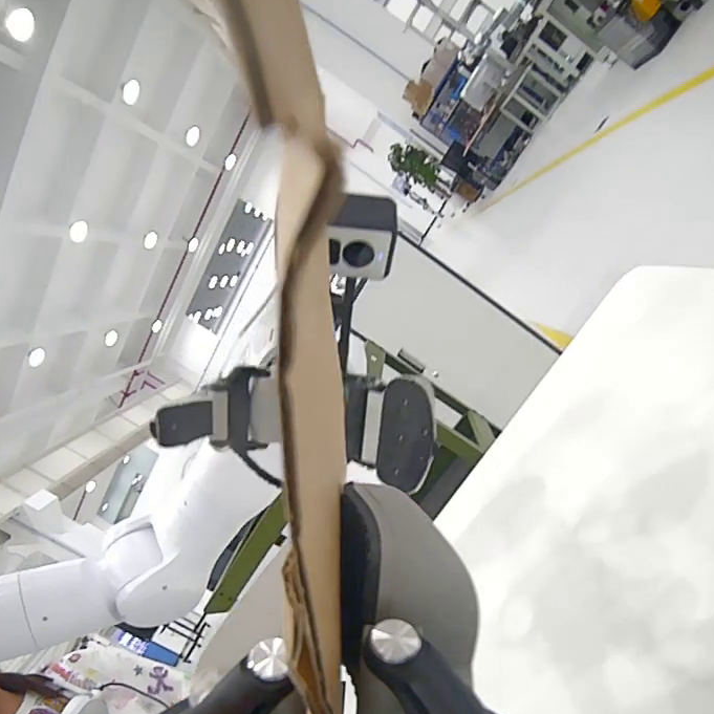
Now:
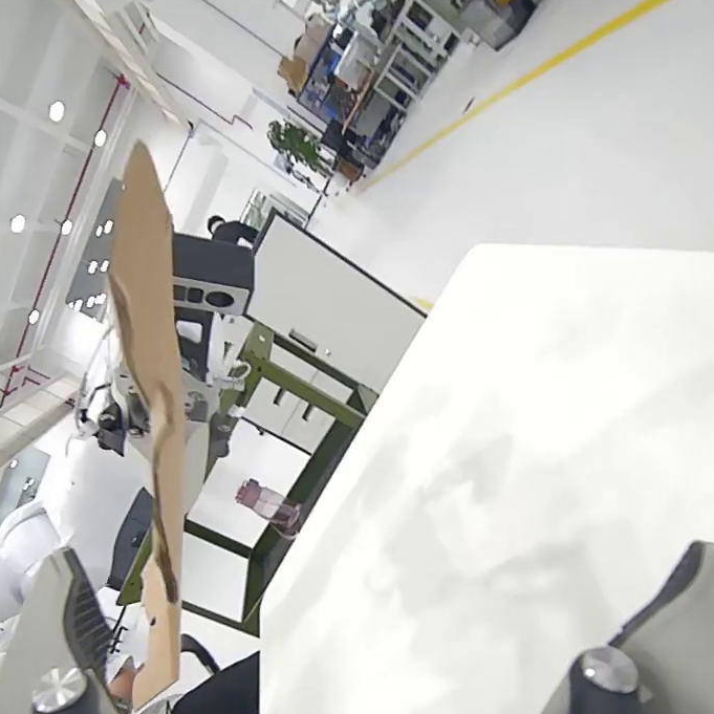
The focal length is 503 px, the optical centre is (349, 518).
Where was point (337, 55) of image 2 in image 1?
[464, 77]
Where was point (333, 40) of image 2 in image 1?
[461, 63]
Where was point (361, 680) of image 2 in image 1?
out of view
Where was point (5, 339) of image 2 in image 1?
[130, 345]
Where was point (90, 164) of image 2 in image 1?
[219, 186]
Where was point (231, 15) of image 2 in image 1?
[361, 42]
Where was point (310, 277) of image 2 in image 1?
[426, 296]
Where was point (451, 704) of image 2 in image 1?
out of view
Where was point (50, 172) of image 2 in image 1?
[184, 193]
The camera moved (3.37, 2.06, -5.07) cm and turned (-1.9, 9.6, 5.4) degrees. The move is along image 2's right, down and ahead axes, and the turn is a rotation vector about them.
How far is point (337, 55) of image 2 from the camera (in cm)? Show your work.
Same point in image 1: (464, 77)
Lens distortion: too large to triangulate
Estimated depth: about 422.8 cm
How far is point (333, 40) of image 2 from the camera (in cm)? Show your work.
Same point in image 1: (461, 63)
Lens distortion: too large to triangulate
Estimated depth: about 415.3 cm
